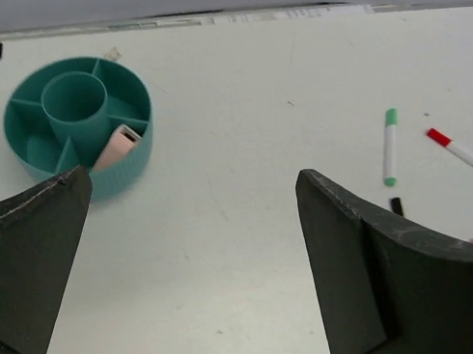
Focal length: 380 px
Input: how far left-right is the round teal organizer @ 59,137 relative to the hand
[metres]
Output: left: 0.141 metres
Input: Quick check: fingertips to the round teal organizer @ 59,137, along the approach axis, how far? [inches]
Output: approximately 6.0 inches
